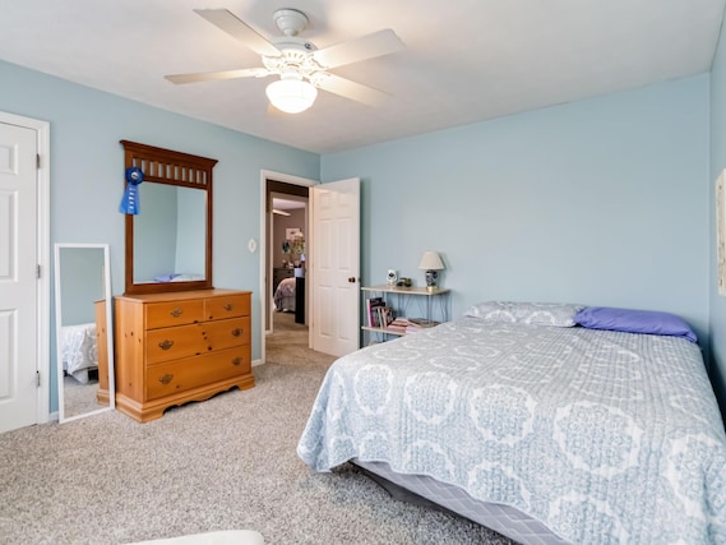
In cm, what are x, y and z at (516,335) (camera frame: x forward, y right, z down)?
(264, 102, 42)

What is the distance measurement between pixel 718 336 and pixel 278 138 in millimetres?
3978

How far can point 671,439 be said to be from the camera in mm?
1219

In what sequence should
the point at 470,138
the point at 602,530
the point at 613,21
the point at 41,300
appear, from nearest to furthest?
the point at 602,530 < the point at 613,21 < the point at 41,300 < the point at 470,138

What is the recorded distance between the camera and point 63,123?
2.77m

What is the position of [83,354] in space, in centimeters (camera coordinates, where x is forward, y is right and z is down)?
(289, -210, 61)

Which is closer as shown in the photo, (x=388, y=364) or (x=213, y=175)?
(x=388, y=364)

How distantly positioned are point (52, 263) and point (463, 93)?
130 inches

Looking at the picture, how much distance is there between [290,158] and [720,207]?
12.4 feet

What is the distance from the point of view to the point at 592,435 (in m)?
1.33

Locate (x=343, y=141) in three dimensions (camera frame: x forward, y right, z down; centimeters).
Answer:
(433, -22, -146)

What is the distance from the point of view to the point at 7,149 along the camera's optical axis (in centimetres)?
251

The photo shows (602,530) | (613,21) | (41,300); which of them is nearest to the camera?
(602,530)

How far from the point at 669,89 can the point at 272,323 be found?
554 cm

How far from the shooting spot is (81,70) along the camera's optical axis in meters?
2.64

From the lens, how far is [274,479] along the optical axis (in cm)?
208

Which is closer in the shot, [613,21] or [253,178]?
[613,21]

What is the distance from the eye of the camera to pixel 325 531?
1.70m

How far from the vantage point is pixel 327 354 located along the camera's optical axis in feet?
15.4

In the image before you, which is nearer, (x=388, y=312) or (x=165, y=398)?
(x=165, y=398)

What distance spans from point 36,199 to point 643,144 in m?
4.38

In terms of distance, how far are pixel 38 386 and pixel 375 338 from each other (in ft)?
9.73

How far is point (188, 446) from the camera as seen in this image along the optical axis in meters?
2.42
